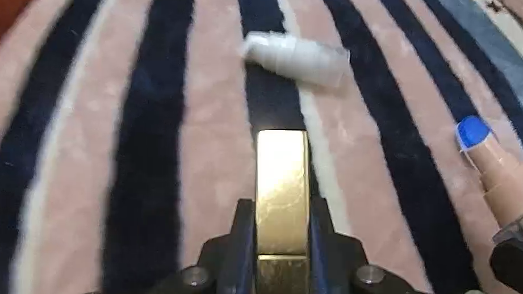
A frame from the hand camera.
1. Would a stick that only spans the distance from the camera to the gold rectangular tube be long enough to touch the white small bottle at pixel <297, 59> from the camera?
no
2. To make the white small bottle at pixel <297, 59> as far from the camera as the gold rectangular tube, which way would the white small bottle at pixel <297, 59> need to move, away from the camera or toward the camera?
toward the camera
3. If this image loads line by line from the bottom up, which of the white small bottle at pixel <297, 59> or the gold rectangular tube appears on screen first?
the gold rectangular tube
